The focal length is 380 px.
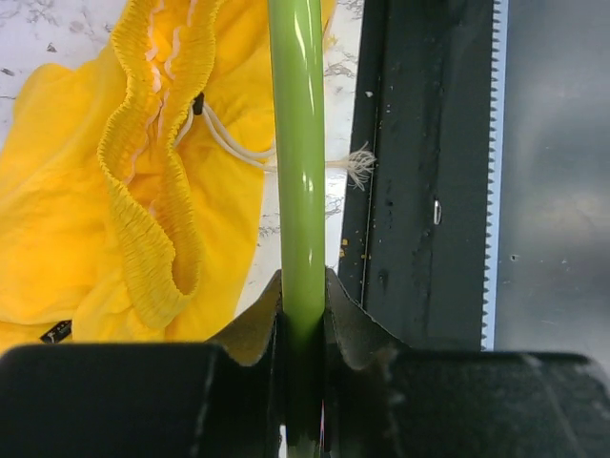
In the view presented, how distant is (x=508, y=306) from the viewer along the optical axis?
1.188 ft

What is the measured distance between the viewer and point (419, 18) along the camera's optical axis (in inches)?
15.30

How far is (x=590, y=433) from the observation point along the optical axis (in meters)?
0.03

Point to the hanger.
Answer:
[301,172]

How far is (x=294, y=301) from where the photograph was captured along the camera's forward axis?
0.10m

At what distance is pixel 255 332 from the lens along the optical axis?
8.6 centimetres

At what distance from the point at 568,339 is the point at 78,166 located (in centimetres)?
47.7

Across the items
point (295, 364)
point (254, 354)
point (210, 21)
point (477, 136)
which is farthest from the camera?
point (477, 136)

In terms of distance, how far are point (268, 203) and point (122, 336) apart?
0.546 feet

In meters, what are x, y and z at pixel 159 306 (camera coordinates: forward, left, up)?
(0.260, 0.105, -0.053)

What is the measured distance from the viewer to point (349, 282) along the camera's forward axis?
0.36m

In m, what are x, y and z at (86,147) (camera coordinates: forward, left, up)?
(0.305, 0.185, 0.068)

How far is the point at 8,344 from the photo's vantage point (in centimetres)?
28.6

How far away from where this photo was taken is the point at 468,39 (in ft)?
1.27

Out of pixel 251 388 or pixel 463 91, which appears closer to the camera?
pixel 251 388

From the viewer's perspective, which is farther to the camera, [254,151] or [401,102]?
[401,102]

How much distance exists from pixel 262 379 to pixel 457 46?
1.385 ft

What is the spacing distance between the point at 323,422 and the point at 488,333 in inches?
12.11
